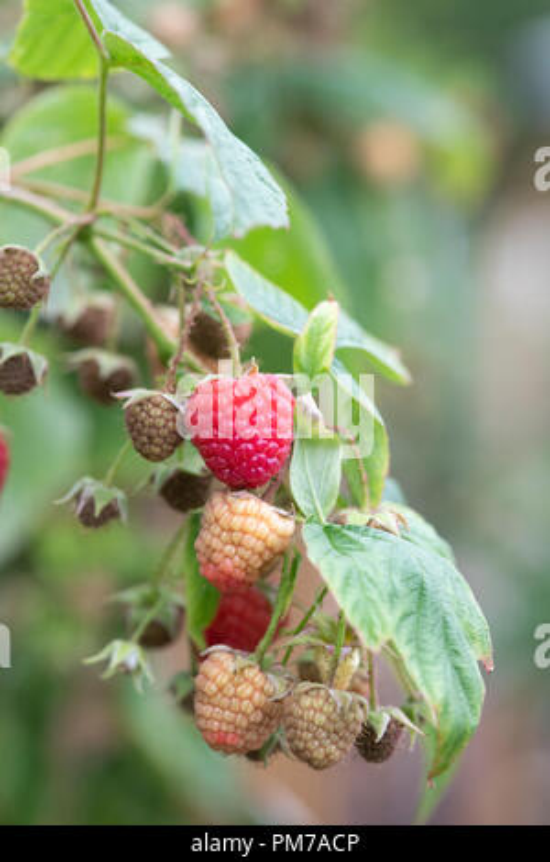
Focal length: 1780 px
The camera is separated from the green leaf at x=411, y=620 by 0.32 m.
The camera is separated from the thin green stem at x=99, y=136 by 0.39 m.
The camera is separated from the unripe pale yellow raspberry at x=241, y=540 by 0.33 m.
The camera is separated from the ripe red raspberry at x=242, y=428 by 0.33 m.
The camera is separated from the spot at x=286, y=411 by 0.34 m.
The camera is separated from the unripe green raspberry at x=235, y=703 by 0.33 m.
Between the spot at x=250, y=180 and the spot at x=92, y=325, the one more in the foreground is the spot at x=250, y=180.
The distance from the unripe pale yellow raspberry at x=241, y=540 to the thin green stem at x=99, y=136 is 0.11 m.
